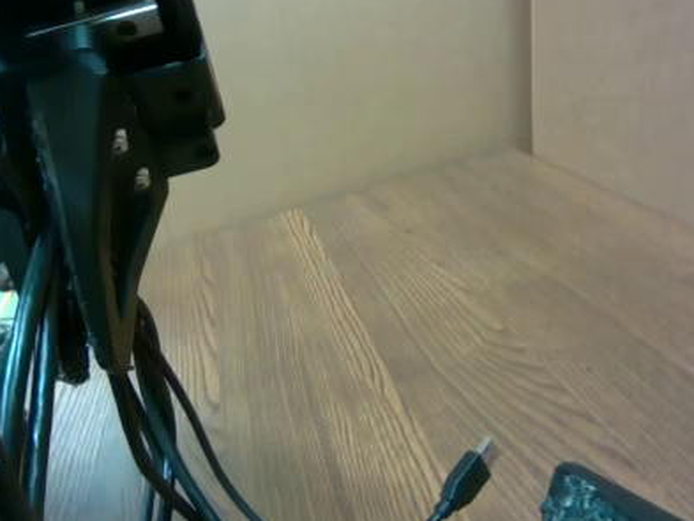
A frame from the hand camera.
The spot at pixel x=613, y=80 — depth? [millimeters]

It's 757 millimeters away.

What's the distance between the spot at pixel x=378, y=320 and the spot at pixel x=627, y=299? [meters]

approx 0.238 meters

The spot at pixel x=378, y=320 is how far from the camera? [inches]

Its depth is about 24.5 inches.

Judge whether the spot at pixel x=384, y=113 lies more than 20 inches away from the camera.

yes

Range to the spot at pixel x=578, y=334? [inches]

It's roughly 21.5 inches from the lens.

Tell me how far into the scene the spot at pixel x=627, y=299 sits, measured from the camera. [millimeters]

Roughly 583 millimeters.

